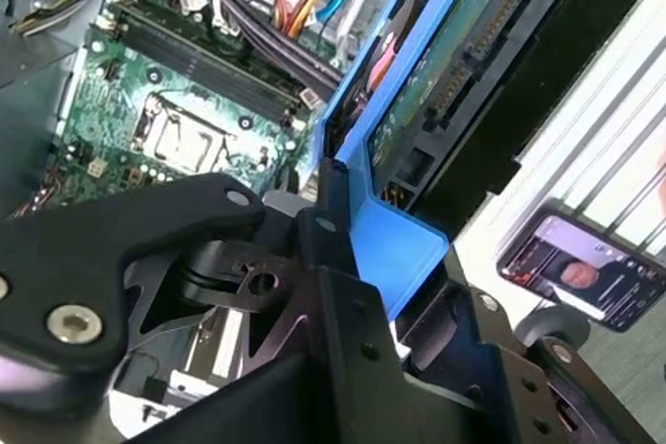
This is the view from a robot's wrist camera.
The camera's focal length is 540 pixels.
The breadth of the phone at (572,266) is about 7 cm.
